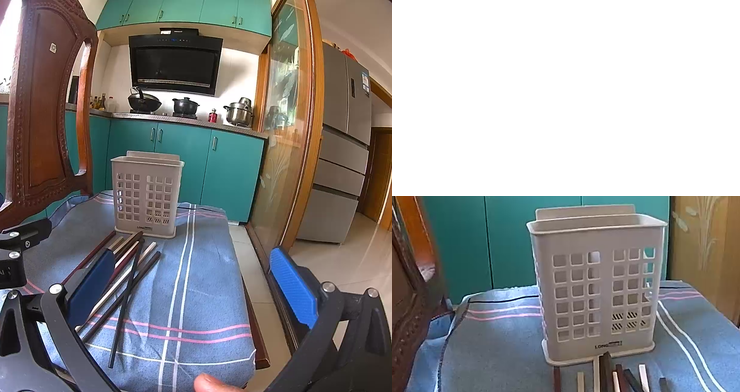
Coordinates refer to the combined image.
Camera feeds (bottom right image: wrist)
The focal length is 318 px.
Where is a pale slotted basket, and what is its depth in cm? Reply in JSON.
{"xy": [597, 286], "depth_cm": 32.5}
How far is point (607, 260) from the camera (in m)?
0.312
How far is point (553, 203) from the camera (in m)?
1.311
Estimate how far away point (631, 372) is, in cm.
31.5
